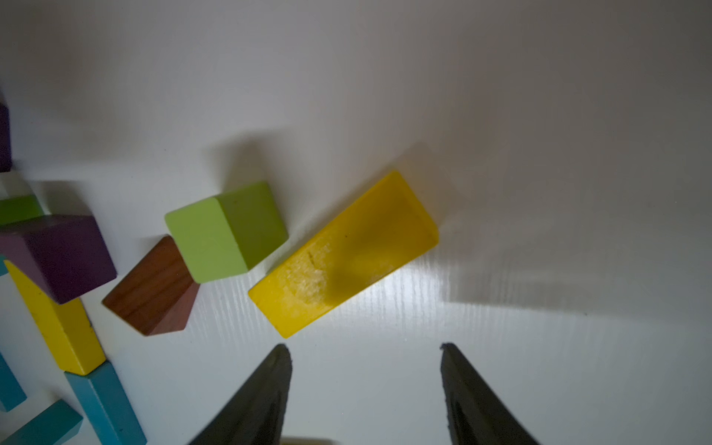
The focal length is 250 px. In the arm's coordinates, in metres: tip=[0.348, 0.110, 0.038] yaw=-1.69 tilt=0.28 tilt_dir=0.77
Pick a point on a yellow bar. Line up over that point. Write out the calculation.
Yellow bar: pixel (343, 254)
Going straight down, the gripper lands at: (376, 308)
Offset right in the picture ≈ -0.011 m
Offset up in the picture ≈ 0.034 m
Picture right, in the arm's axes = (cos(yaw), sin(yaw)) = (cos(-1.69), sin(-1.69)) = (-0.119, -0.993)
Picture up, in the arm's axes = (-sin(yaw), cos(yaw)) = (0.993, -0.119)
Move = offset right × picture right + offset up × picture up = -0.011 × (-0.119, -0.993) + 0.034 × (0.993, -0.119) = (0.035, 0.007) m
Goal = tip + move = (0.348, 0.110) + (0.035, 0.007) = (0.383, 0.117) m
Length of the move = √(0.035² + 0.007²) = 0.036 m
Already lined up (within 0.02 m)? 0.036 ≥ 0.02, so no
